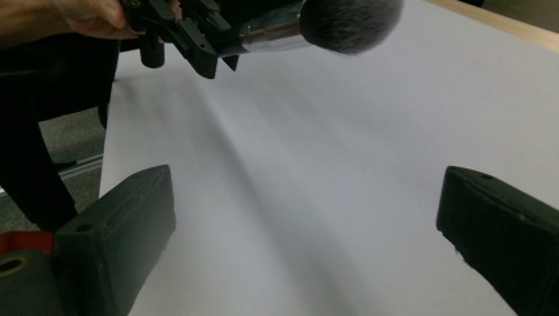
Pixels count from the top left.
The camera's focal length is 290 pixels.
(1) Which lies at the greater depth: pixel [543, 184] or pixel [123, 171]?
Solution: pixel [123, 171]
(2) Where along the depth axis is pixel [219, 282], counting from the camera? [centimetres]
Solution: 17.8
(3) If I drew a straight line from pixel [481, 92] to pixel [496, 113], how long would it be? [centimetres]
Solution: 3.5
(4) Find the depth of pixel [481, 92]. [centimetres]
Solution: 28.6
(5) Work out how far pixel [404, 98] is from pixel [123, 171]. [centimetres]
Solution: 28.1
